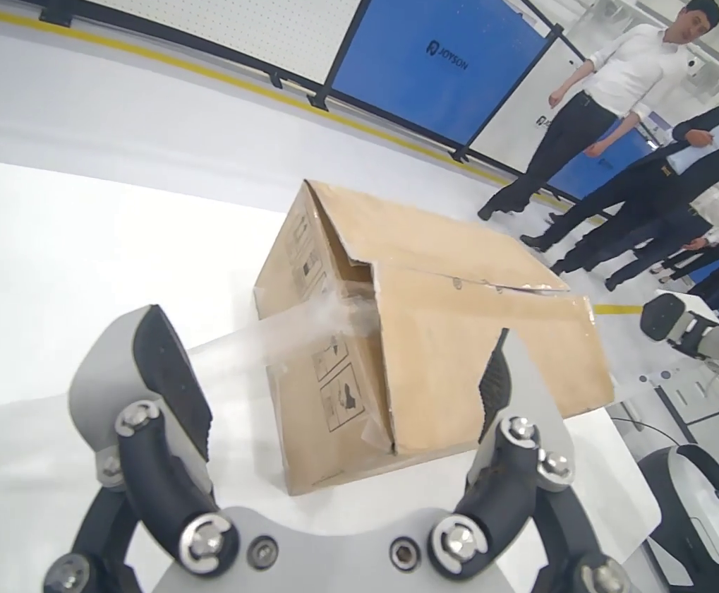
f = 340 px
<question>which one is more distant point x=97, y=132 or the box at x=439, y=337
Tell me briefly.</question>
<answer>I think point x=97, y=132.</answer>
<question>which one is more distant point x=355, y=96 or point x=137, y=54
Tell me briefly.</question>
<answer>I think point x=355, y=96.</answer>
<question>which one is more distant point x=588, y=427 or point x=322, y=79
Tell me briefly.</question>
<answer>I think point x=322, y=79.</answer>
<question>which one is more distant point x=626, y=528 or point x=304, y=470
Tell me briefly.</question>
<answer>I think point x=626, y=528.</answer>
